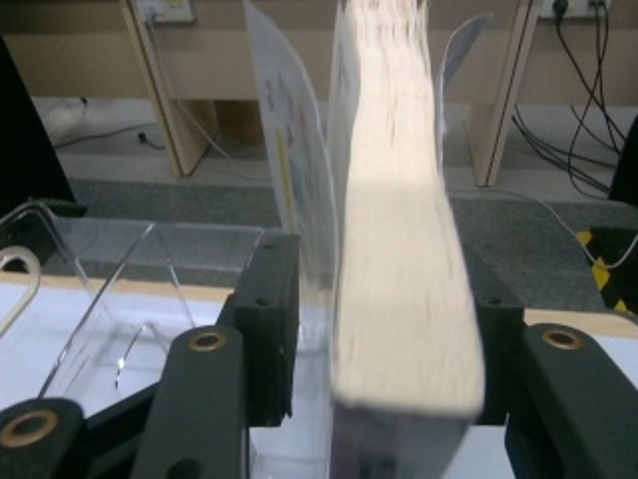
- For this image, is the camera closer to the spot at 507,268 or not, when compared with the spot at 539,172?
- Yes
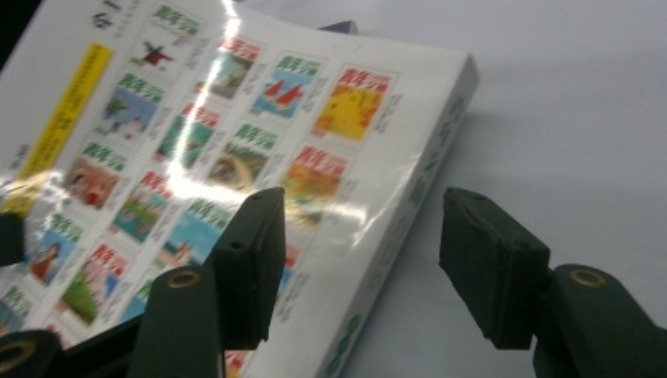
- For this image, is the camera closer to the spot at 251,283 or not, when compared with the spot at 108,318?
- Yes
